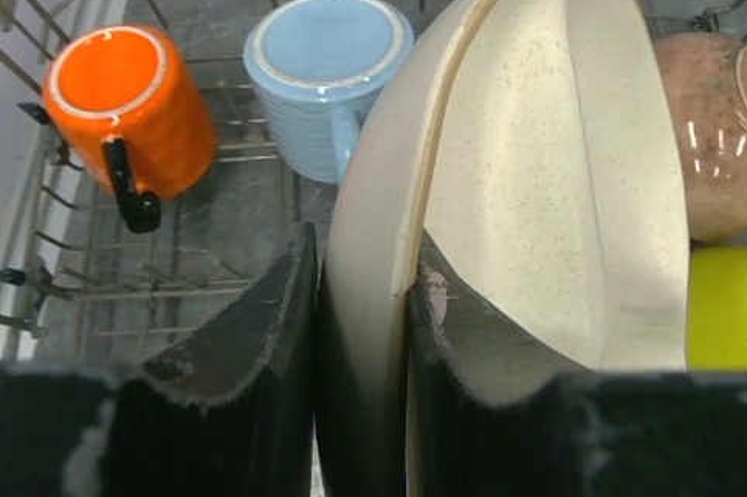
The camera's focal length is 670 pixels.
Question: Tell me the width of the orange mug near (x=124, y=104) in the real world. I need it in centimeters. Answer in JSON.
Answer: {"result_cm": 8.0}

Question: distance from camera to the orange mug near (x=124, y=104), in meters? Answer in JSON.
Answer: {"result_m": 0.380}

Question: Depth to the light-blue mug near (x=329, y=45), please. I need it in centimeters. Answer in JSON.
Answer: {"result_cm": 40.1}

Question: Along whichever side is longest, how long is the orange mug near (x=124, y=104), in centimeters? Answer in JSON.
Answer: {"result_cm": 11.4}

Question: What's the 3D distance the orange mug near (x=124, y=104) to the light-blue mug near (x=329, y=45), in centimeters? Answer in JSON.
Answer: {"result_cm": 12.3}

